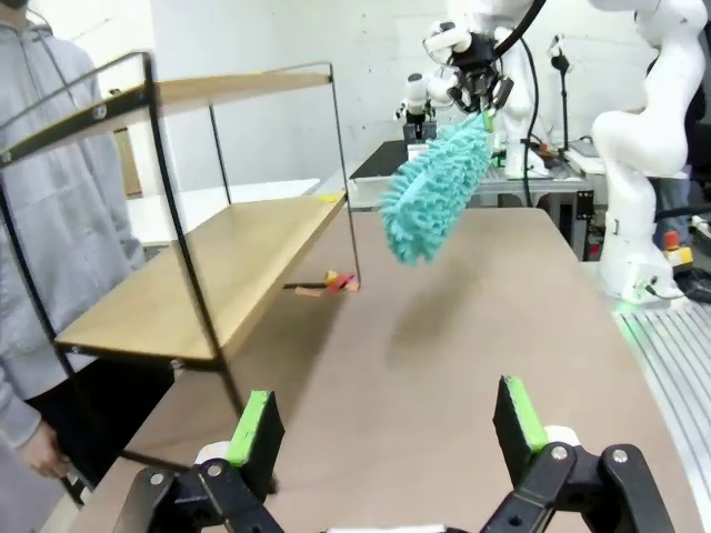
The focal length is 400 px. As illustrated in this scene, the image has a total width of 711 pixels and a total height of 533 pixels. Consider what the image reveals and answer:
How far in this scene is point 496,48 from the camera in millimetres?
637

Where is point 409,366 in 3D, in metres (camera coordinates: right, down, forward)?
(0.064, 0.114, 0.475)

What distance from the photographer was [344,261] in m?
0.77

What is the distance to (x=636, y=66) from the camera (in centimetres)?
259.2

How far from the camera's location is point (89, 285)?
20.89 inches

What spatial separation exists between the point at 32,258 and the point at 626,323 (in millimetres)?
1041

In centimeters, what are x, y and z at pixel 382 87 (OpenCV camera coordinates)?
(22.2, -156.7, 316.0)

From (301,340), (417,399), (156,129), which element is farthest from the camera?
(301,340)

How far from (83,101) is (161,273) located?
1.374 feet

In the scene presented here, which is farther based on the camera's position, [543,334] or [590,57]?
[590,57]

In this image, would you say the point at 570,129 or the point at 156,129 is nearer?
the point at 156,129

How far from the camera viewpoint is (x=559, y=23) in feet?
8.38

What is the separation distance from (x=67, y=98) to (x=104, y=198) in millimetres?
207

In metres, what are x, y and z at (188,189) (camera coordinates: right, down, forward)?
(-0.865, -0.429, 1.927)

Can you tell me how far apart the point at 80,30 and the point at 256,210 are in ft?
12.34

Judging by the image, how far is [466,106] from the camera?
67.5 cm

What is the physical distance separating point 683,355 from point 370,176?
1.55 metres

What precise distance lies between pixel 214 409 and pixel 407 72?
3.27 metres

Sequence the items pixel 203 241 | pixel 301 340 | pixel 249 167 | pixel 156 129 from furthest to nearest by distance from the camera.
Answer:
pixel 249 167, pixel 301 340, pixel 203 241, pixel 156 129

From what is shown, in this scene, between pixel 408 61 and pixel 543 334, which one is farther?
pixel 408 61

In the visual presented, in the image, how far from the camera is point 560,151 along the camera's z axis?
2.08 meters

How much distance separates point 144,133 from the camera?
1780 mm

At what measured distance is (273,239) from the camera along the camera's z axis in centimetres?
45.8
